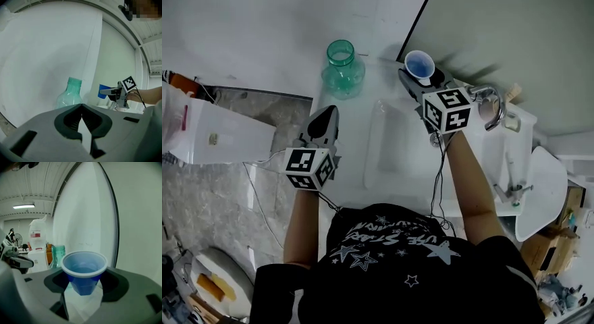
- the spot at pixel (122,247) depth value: 20 cm
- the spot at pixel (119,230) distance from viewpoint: 20 cm
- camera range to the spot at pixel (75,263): 10 cm
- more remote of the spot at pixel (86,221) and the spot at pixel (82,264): the spot at pixel (86,221)
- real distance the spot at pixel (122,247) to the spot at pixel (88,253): 22 cm
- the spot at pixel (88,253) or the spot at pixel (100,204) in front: the spot at pixel (88,253)
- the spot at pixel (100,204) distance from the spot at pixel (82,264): 21 cm
